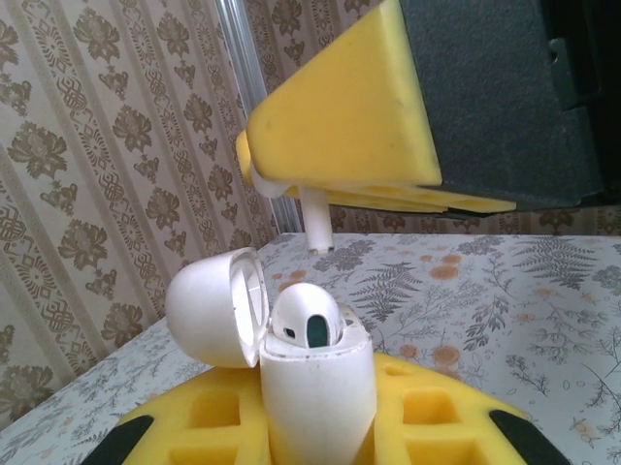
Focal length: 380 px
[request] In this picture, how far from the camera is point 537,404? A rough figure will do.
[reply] Depth: 12 in.
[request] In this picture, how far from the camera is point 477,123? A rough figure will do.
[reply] Depth: 3 in.
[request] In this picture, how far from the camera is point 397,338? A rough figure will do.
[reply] Depth: 17 in.
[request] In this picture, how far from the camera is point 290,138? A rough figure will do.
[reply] Depth: 3 in.
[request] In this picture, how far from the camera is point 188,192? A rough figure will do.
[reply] Depth: 27 in.
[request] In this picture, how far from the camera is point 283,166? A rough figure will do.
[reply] Depth: 3 in.
